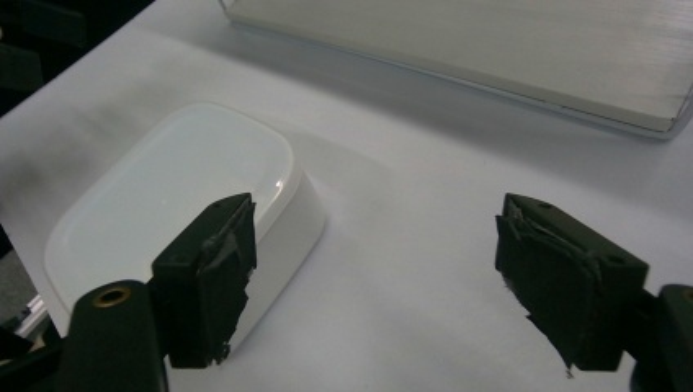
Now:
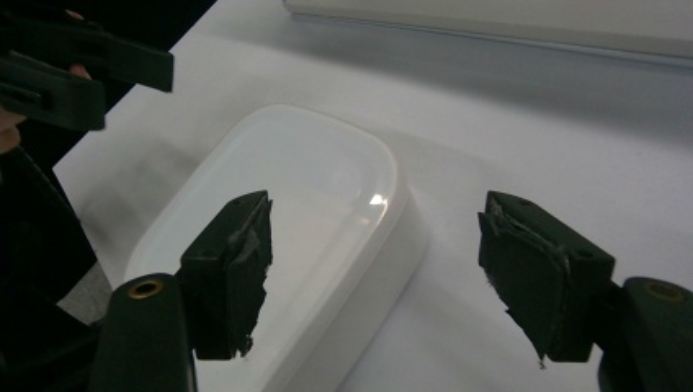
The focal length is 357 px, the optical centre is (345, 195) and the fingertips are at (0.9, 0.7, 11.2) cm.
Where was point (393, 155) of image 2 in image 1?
[291, 150]
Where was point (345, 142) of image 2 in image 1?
[255, 137]
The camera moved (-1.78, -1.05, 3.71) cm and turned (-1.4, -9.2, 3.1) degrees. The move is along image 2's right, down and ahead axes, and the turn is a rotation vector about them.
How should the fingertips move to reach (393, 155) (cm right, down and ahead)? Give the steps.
Match in image 1: (291, 150)
Lens distortion: small
Without the rotation = (291, 150) rotated by (1.4, 9.2, -3.1) degrees = (346, 143)
Parallax in x = 346 - 393 = -47 px
Pixels from centre = 346 - 345 = 1 px
Depth = (focal length * move right - pixels from centre * move ahead) / parallax = (357 * (-1.78) - 1 * 3.71) / (-47) = (-635.46 - 3.71) / (-47) = -639.17 / (-47) = 13.6 cm
Right of the camera = (x - centre x) * depth / focal length = (393 - 345) * 13.6 / 357 = 1.8 cm
Down from the camera = (y - centre y) * depth / focal length = (155 - 195) * 13.6 / 357 = -1.5 cm
Offset = (right, down, depth) - fingertips = (1.8, -1.5, 13.6) - (0.9, 0.7, 11.2) = (0.9, -2.2, 2.4) cm
Would closing now pinch that exact spot? no
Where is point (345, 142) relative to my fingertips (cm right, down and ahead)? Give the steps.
Match in image 1: (255, 137)
Lens distortion: small
Without the rotation = (255, 137) rotated by (1.4, 9.2, -3.1) degrees = (311, 133)
Parallax in x = 311 - 345 = -34 px
Pixels from centre = 311 - 345 = -34 px
Depth = (focal length * move right - pixels from centre * move ahead) / parallax = (357 * (-1.78) - (-34) * 3.71) / (-34) = (-635.46 - (-126.14)) / (-34) = -509.32 / (-34) = 15.0 cm
Right of the camera = (x - centre x) * depth / focal length = (345 - 345) * 15.0 / 357 = 0.0 cm
Down from the camera = (y - centre y) * depth / focal length = (142 - 195) * 15.0 / 357 = -2.2 cm
Offset = (right, down, depth) - fingertips = (0.0, -2.2, 15.0) - (0.9, 0.7, 11.2) = (-0.9, -2.9, 3.8) cm
Would closing now pinch that exact spot? no
